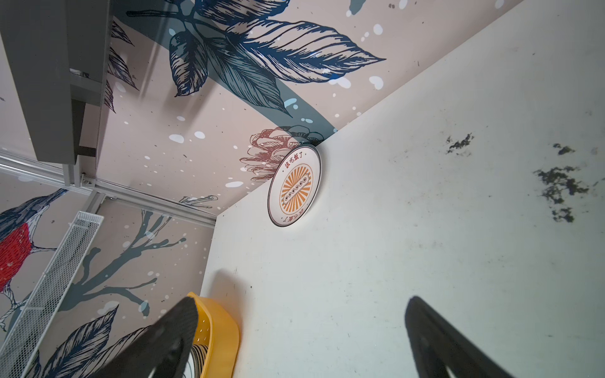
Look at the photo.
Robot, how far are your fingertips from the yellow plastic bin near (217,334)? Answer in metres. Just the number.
0.410
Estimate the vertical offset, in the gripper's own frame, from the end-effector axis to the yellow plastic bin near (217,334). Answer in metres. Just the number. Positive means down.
0.332
